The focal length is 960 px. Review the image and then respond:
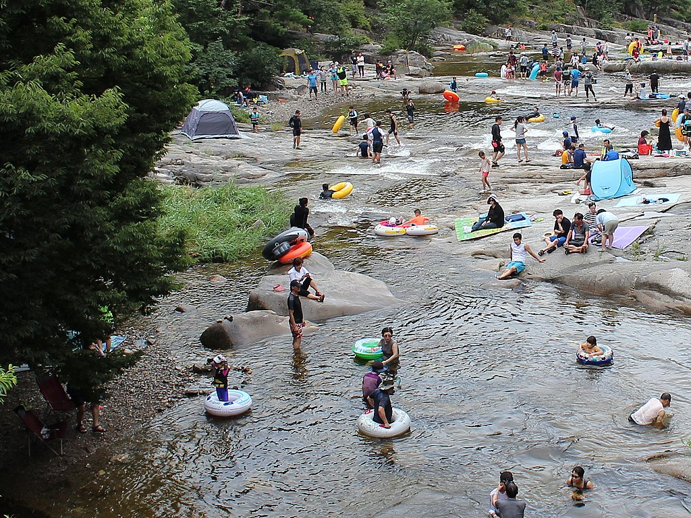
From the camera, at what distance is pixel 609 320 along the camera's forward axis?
19244mm

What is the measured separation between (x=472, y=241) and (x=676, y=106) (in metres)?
24.3

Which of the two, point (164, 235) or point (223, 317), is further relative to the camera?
point (223, 317)

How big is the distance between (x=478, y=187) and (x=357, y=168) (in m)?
4.98

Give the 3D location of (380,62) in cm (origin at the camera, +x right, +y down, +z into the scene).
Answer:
(212, -1152, 5578)

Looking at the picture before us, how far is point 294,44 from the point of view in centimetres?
5456

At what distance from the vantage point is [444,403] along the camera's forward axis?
52.2 feet

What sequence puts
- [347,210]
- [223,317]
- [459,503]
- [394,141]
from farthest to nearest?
[394,141] > [347,210] > [223,317] > [459,503]

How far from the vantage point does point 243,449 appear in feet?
48.4

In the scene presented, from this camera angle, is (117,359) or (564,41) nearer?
(117,359)

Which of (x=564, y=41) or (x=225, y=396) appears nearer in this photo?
(x=225, y=396)

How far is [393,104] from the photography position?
151 feet

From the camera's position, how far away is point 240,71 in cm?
4704

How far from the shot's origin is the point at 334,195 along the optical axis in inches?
1144

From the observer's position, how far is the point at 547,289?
21.2 metres

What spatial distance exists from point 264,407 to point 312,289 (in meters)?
4.60

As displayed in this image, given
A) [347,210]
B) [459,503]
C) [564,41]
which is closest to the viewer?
[459,503]

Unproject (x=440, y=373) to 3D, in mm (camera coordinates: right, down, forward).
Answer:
(1708, 2003, 17031)

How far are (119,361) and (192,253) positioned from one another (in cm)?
930

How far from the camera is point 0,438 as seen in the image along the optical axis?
14.9 metres

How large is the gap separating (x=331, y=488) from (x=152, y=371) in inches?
209

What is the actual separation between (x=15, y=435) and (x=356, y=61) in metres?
41.6

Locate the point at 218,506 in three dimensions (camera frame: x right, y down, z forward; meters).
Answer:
(-1.55, 3.17, 13.21)
